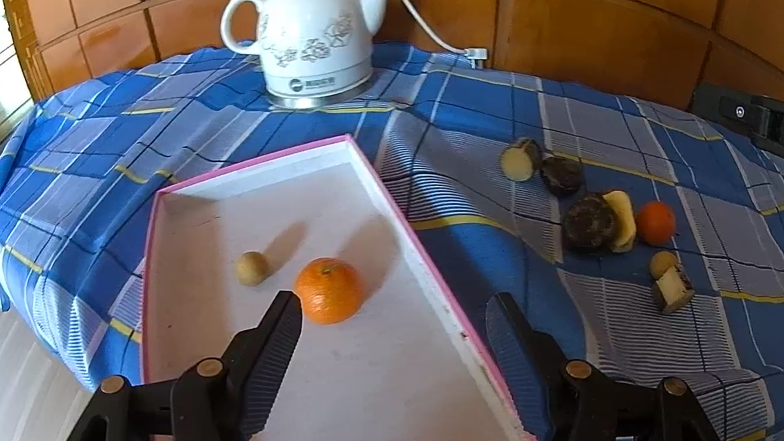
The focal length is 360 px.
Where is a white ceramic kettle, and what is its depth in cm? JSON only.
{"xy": [314, 44], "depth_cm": 37.4}
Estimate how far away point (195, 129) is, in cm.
39.2
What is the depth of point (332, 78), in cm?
41.1
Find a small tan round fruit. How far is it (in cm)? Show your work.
Position in the image: (253, 267)
Edge pixels: (246, 251), (257, 285)
Size in the image = √((257 − 246)² + (285 − 251)²) = 36 px
True size ≈ 2.4 cm
Distance = focal length × true size / size in the image = 360 × 2.4 / 36 = 24.0 cm
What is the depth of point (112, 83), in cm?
58.9
